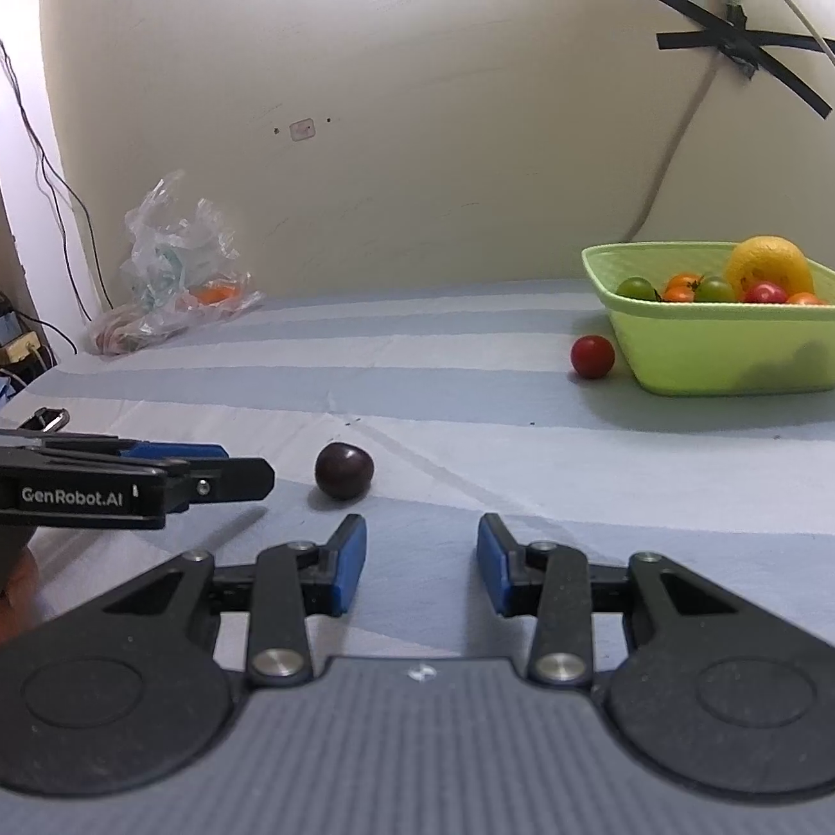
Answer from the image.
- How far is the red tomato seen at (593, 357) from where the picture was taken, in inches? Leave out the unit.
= 9.9
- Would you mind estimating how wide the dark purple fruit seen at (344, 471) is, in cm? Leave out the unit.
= 2.6
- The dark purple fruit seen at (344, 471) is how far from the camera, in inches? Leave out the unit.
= 7.9
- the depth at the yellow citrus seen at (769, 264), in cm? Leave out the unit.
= 22.6
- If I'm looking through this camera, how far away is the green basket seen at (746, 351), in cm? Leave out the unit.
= 19.0
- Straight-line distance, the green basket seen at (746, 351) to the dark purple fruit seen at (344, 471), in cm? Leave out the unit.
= 19.8
